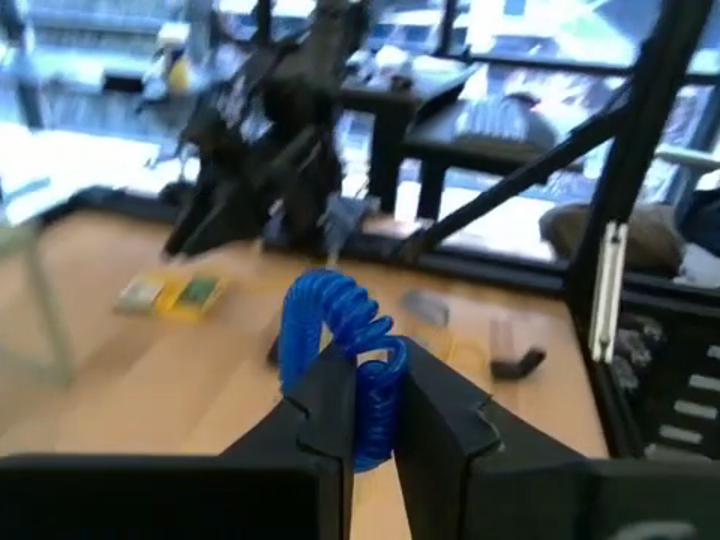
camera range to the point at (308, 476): 34 millimetres
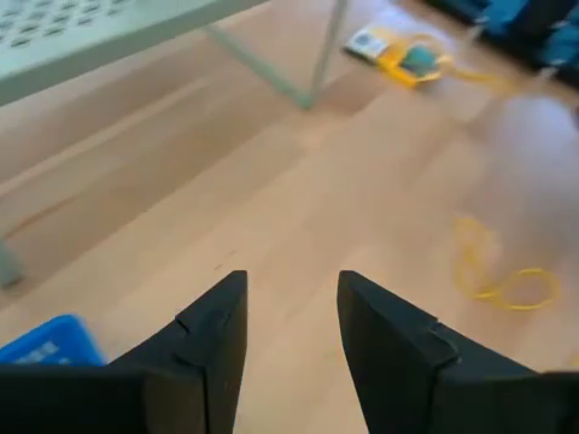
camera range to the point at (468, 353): 65 millimetres
